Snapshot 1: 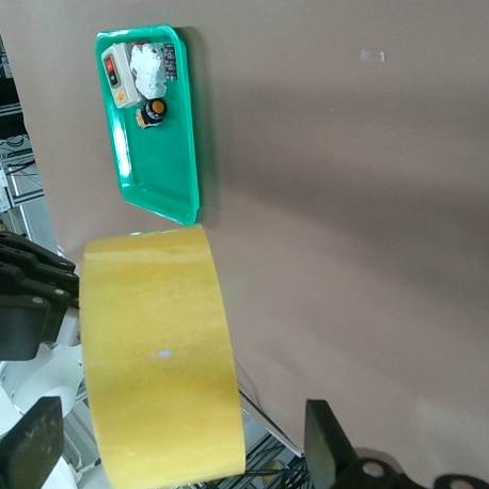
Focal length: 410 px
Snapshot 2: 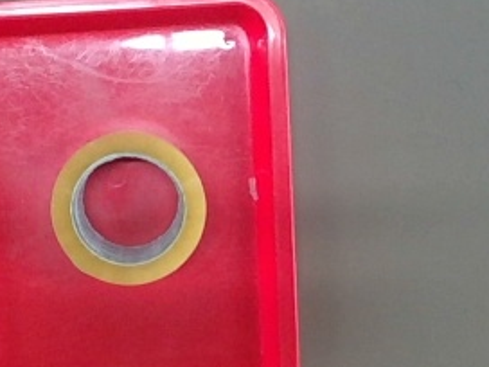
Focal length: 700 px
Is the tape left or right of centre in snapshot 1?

Left.

